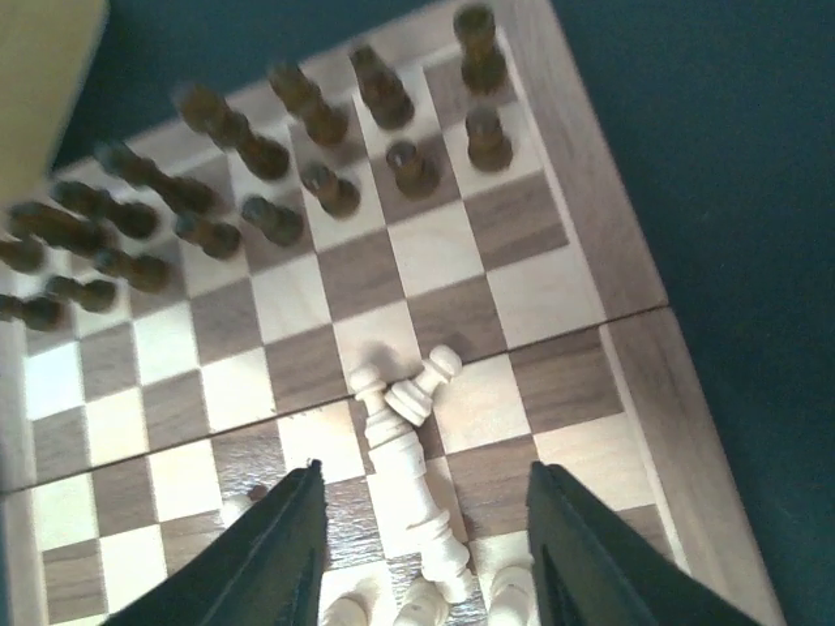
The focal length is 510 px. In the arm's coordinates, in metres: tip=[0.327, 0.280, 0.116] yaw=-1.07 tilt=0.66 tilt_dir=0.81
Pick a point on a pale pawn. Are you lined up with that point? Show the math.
Pale pawn: pixel (424, 605)
Spot straight below the gripper: (481, 450)
Offset right in the picture ≈ -0.017 m
Offset up in the picture ≈ -0.046 m
Picture right, in the arm's axes = (cos(yaw), sin(yaw)) = (cos(-1.07), sin(-1.07)) = (0.480, -0.877)
Picture up, in the arm's axes = (-sin(yaw), cos(yaw)) = (0.877, 0.480)
Move = offset right * picture right + offset up * picture up = -0.017 * (0.480, -0.877) + (-0.046) * (0.877, 0.480) = (-0.049, -0.007) m
New position = tip + move = (0.327, 0.280) + (-0.049, -0.007) = (0.278, 0.273) m
Length of the move = sqrt((-0.049)^2 + (-0.007)^2) = 0.049 m
Lined up (within 0.02 m)? 0.049 >= 0.02, so no
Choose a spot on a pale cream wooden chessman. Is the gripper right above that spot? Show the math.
Pale cream wooden chessman: pixel (395, 450)
Spot straight below the gripper: (481, 450)
Offset right in the picture ≈ -0.027 m
Offset up in the picture ≈ 0.001 m
Picture right, in the arm's axes = (cos(yaw), sin(yaw)) = (cos(-1.07), sin(-1.07)) = (0.480, -0.877)
Picture up, in the arm's axes = (-sin(yaw), cos(yaw)) = (0.877, 0.480)
Move = offset right * picture right + offset up * picture up = -0.027 * (0.480, -0.877) + 0.001 * (0.877, 0.480) = (-0.012, 0.024) m
New position = tip + move = (0.327, 0.280) + (-0.012, 0.024) = (0.315, 0.304) m
Length of the move = sqrt((-0.012)^2 + 0.024^2) = 0.027 m
Lined up (within 0.02 m)? 0.027 >= 0.02, so no
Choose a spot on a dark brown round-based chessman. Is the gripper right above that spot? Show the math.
Dark brown round-based chessman: pixel (483, 65)
Spot straight below the gripper: (481, 450)
Offset right in the picture ≈ 0.005 m
Offset up in the picture ≈ 0.135 m
Picture right, in the arm's axes = (cos(yaw), sin(yaw)) = (cos(-1.07), sin(-1.07)) = (0.480, -0.877)
Picture up, in the arm's axes = (-sin(yaw), cos(yaw)) = (0.877, 0.480)
Move = offset right * picture right + offset up * picture up = 0.005 * (0.480, -0.877) + 0.135 * (0.877, 0.480) = (0.121, 0.060) m
New position = tip + move = (0.327, 0.280) + (0.121, 0.060) = (0.448, 0.340) m
Length of the move = sqrt(0.121^2 + 0.060^2) = 0.135 m
Lined up (within 0.02 m)? 0.135 >= 0.02, so no
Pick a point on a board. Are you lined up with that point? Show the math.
Board: pixel (180, 398)
Spot straight below the gripper: (481, 450)
Offset right in the picture ≈ -0.124 m
Offset up in the picture ≈ 0.018 m
Picture right, in the arm's axes = (cos(yaw), sin(yaw)) = (cos(-1.07), sin(-1.07)) = (0.480, -0.877)
Picture up, in the arm's axes = (-sin(yaw), cos(yaw)) = (0.877, 0.480)
Move = offset right * picture right + offset up * picture up = -0.124 * (0.480, -0.877) + 0.018 * (0.877, 0.480) = (-0.044, 0.117) m
New position = tip + move = (0.327, 0.280) + (-0.044, 0.117) = (0.283, 0.397) m
Length of the move = sqrt((-0.044)^2 + 0.117^2) = 0.125 m
Lined up (within 0.02 m)? 0.125 >= 0.02, so no
